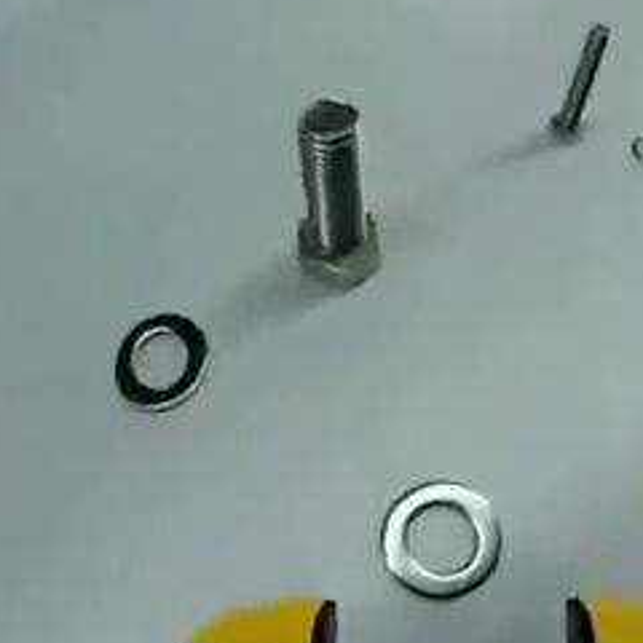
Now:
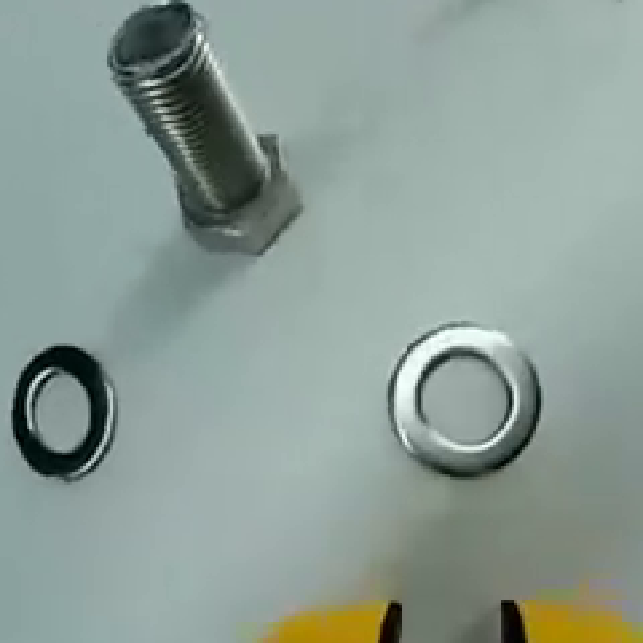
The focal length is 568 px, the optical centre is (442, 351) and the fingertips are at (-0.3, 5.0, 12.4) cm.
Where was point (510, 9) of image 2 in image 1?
[557, 161]
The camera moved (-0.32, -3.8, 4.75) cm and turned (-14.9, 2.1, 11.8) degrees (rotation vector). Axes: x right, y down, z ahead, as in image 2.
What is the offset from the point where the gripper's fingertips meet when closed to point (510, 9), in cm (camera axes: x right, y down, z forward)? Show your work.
Same point in image 1: (557, 161)
Lens distortion: too large to triangulate
Estimated depth ~ 16.2 cm
Right of the camera ~ 2.3 cm
Down from the camera ~ -11.3 cm
From the fingertips = (right, down, depth) - fingertips = (2.3, -11.3, 16.2) - (-0.3, 5.0, 12.4) = (2.6, -16.3, 3.8) cm
Between the fingers? no
